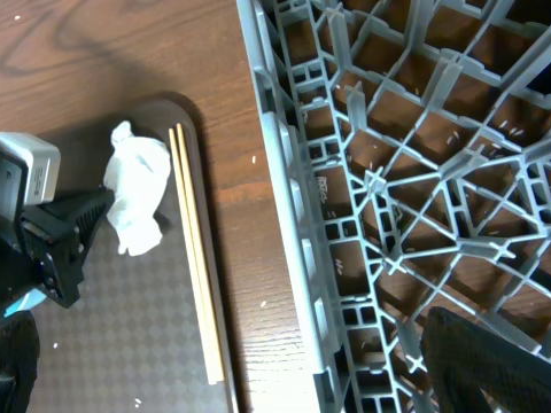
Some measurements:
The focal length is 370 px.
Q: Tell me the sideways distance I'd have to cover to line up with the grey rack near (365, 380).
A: right: 0.030 meters
